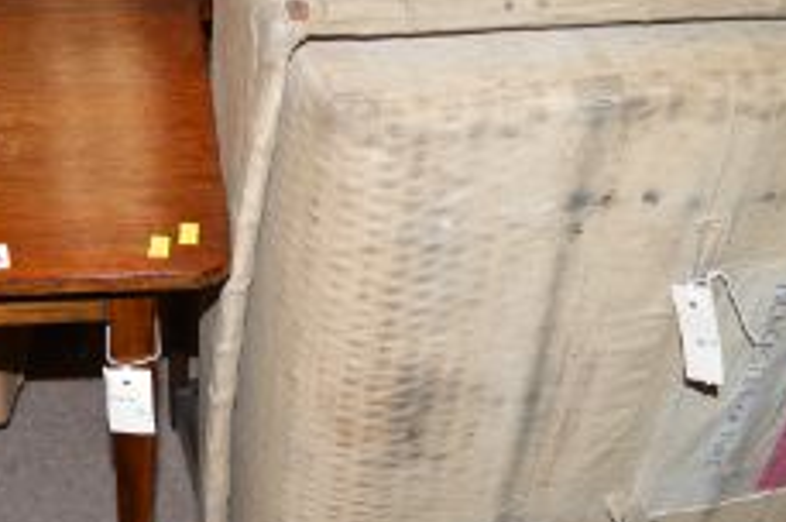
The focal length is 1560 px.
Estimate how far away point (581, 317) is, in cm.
109.7
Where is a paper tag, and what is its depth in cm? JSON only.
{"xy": [698, 334], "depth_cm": 108.3}
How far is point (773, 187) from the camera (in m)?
1.05
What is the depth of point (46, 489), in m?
1.81
